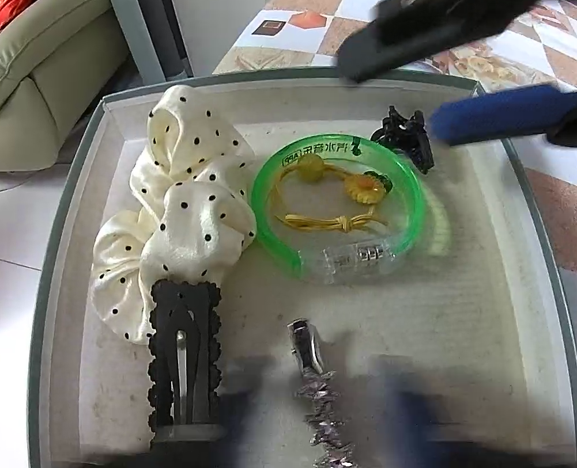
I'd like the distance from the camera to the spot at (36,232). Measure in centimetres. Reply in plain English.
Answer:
In camera coordinates, the spot at (36,232) has a depth of 86.7 centimetres.
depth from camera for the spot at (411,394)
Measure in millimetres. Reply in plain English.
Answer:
The distance between the lens and the spot at (411,394) is 123 millimetres.
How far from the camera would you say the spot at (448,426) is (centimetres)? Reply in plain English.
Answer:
The depth of the spot at (448,426) is 11.5 centimetres.
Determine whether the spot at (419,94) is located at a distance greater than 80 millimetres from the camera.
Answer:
yes
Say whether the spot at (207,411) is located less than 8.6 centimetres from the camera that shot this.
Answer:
no
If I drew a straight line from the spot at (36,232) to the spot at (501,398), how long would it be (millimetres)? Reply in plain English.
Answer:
Measured point to point, the spot at (36,232) and the spot at (501,398) are 1132 millimetres apart.
